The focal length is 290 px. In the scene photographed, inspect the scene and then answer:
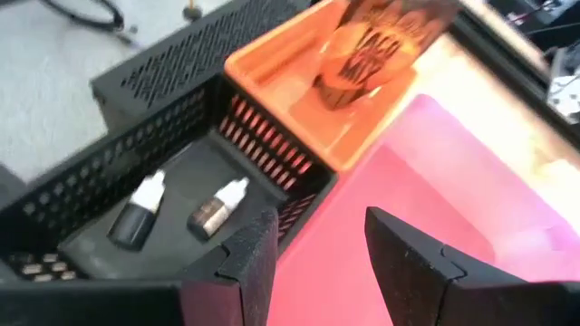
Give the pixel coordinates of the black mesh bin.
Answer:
(110,181)

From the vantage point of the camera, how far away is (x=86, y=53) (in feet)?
3.630

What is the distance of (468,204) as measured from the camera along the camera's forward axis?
289 mm

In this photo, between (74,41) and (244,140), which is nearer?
(244,140)

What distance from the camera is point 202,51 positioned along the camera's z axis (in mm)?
605

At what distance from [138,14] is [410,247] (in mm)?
1536

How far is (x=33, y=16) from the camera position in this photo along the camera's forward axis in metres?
1.094

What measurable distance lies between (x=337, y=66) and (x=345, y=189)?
10.7 centimetres

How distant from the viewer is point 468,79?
40.8 cm

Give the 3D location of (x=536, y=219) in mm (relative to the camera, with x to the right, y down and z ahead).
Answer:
(217, 48, 258)

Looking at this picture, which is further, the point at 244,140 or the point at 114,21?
the point at 114,21

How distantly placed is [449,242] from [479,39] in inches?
13.20

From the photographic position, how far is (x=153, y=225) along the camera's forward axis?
0.625ft

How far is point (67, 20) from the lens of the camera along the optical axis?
1.135 m

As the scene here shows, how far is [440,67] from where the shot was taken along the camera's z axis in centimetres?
39.3

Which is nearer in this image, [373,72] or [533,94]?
[373,72]

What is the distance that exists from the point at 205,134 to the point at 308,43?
142mm

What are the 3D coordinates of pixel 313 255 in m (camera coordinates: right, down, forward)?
(0.016, 0.069, 0.224)
